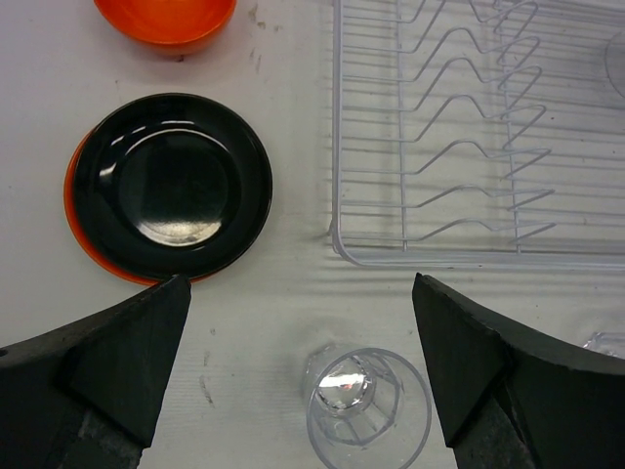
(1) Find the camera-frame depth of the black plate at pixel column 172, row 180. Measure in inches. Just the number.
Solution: 12.1
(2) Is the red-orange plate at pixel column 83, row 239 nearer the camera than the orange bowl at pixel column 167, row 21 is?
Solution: yes
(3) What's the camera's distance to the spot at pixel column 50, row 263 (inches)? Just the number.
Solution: 12.0
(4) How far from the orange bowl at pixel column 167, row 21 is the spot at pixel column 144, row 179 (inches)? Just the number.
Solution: 5.7
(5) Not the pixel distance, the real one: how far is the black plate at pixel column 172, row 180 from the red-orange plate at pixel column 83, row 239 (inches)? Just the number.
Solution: 3.1
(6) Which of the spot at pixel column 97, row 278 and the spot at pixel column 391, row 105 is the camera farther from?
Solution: spot at pixel column 391, row 105
